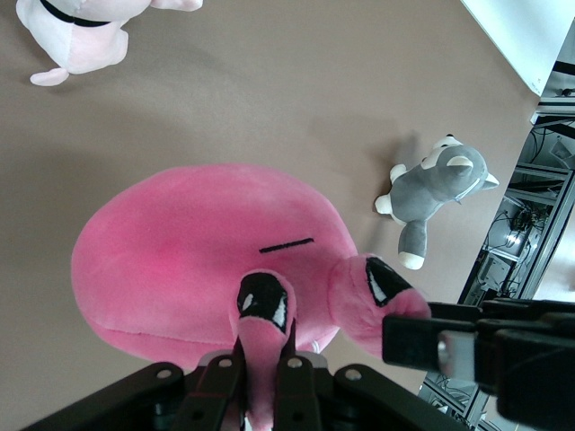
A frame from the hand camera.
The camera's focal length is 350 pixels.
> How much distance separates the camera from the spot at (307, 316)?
The range from the camera to the spot at (307, 316) is 0.168 m.
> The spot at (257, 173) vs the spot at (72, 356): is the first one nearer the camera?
Yes.
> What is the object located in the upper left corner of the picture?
It is a partly visible pale pink plush toy with a black band.
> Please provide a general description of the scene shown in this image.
Several plush toys rest on a plain, light brownish surface, seen from a camera close to a black gripper. A large pink plush lies close to the gripper, with a grey and white plush animal and a partly visible pale pink plush farther away. Metal framing and equipment are visible beyond the edge of the surface.
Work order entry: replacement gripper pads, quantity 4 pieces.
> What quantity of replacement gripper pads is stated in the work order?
4 pieces
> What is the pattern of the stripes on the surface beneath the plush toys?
The surface is plain, without stripes.
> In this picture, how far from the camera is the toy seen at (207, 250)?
The distance from the camera to the toy seen at (207, 250) is 0.174 m.
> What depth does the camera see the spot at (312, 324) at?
The spot at (312, 324) is at a depth of 0.169 m.
